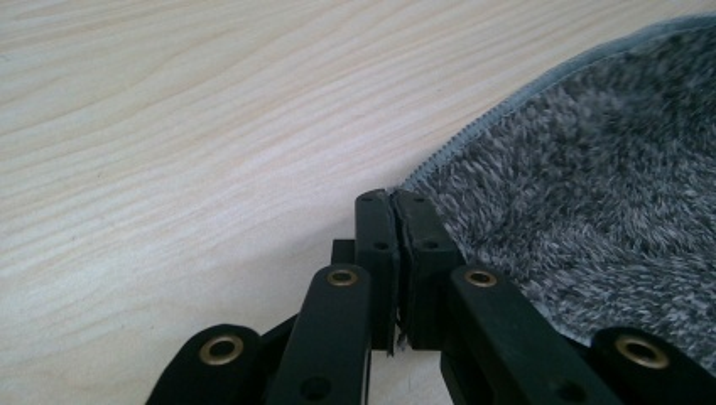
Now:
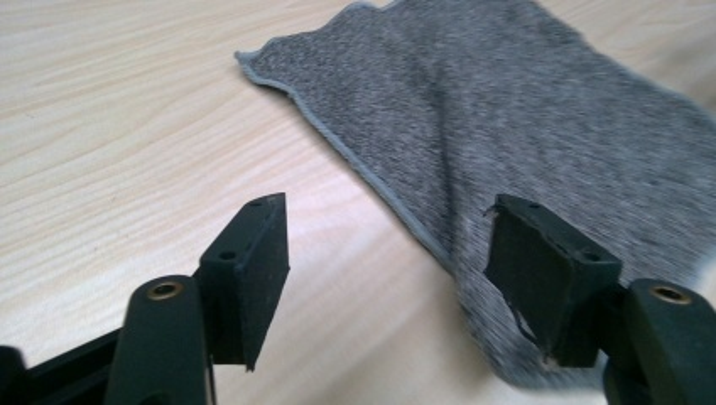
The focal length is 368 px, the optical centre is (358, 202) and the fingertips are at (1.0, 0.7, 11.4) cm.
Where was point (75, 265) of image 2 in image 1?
[47, 257]
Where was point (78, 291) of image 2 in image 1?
[50, 291]
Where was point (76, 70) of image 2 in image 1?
[65, 2]
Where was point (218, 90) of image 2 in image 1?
[236, 43]
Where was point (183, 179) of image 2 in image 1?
[184, 156]
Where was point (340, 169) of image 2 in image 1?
[376, 158]
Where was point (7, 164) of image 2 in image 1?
out of view
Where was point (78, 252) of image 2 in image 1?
[53, 240]
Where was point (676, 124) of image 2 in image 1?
out of view
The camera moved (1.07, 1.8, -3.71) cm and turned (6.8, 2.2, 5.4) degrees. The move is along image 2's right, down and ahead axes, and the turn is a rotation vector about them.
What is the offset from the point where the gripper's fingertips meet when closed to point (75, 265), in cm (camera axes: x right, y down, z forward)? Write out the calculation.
Match in image 1: (47, 257)
Lens distortion: small
With the camera's turn undone = (47, 257) rotated by (-6.8, -2.2, -5.4) degrees = (21, 337)
Parallax in y = 337 - 265 = 72 px
Pixels from centre = 337 - 202 = 135 px
Depth = (focal length * move down - pixels from centre * move ahead) / parallax = (368 * 1.8 - 135 * (-3.71)) / 72 = (662.4 - (-500.85)) / 72 = 1163.25 / 72 = 16.2 cm
Right of the camera = (x - centre x) * depth / focal length = (75 - 358) * 16.2 / 368 = -12.5 cm
Down from the camera = (y - centre y) * depth / focal length = (265 - 202) * 16.2 / 368 = 2.8 cm
Offset = (right, down, depth) - fingertips = (-12.5, 2.8, 16.2) - (1.0, 0.7, 11.4) = (-13.5, 2.1, 4.8) cm
Between the fingers? no
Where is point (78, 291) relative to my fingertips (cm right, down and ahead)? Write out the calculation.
Match in image 1: (50, 291)
Lens distortion: small
With the camera's turn undone = (50, 291) rotated by (-6.8, -2.2, -5.4) degrees = (24, 375)
Parallax in y = 375 - 291 = 84 px
Pixels from centre = 375 - 202 = 173 px
Depth = (focal length * move down - pixels from centre * move ahead) / parallax = (368 * 1.8 - 173 * (-3.71)) / 84 = (662.4 - (-641.83)) / 84 = 1304.23 / 84 = 15.5 cm
Right of the camera = (x - centre x) * depth / focal length = (78 - 358) * 15.5 / 368 = -11.8 cm
Down from the camera = (y - centre y) * depth / focal length = (291 - 202) * 15.5 / 368 = 3.7 cm
Offset = (right, down, depth) - fingertips = (-11.8, 3.7, 15.5) - (1.0, 0.7, 11.4) = (-12.8, 3.0, 4.1) cm
Between the fingers? no
